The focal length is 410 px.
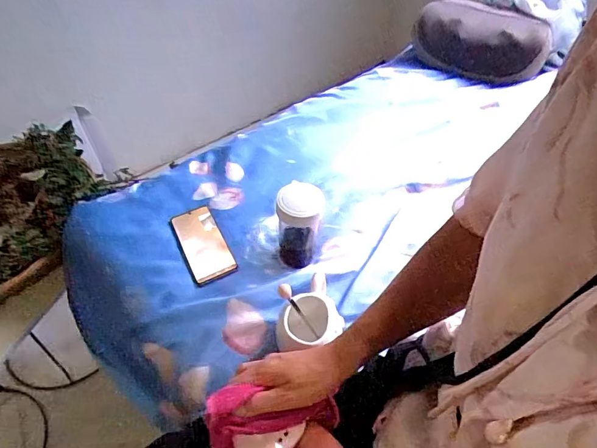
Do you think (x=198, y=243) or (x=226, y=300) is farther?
(x=198, y=243)

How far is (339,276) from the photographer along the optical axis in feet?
2.22

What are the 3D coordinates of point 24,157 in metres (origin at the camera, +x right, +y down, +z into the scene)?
(-0.586, -0.141, 0.879)

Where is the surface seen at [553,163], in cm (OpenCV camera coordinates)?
(14.5, -3.4, 23.4)

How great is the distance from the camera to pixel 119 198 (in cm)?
78.3

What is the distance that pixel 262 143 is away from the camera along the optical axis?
0.89 meters

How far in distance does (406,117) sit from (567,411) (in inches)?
33.37

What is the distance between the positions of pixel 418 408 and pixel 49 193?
2.651ft

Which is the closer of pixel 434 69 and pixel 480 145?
pixel 480 145

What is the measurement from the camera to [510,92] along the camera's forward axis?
103.2cm

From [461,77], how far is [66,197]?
3.252 feet

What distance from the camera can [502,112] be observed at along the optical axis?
0.99 m

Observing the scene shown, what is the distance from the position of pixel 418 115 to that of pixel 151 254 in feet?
2.18

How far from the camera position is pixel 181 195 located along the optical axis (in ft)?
2.61

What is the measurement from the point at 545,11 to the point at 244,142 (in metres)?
0.88

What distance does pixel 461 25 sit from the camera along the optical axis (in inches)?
42.20

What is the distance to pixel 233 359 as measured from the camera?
589 millimetres

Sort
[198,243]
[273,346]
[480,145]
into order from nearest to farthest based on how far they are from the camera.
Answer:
[273,346]
[198,243]
[480,145]

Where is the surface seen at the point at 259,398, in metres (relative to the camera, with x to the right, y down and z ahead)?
(-0.040, 0.178, 0.421)

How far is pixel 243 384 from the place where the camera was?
0.43 meters

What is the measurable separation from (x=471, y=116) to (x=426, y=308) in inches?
26.67

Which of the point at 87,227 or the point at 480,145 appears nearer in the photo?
the point at 87,227

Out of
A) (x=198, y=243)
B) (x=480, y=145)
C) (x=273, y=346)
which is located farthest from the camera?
(x=480, y=145)
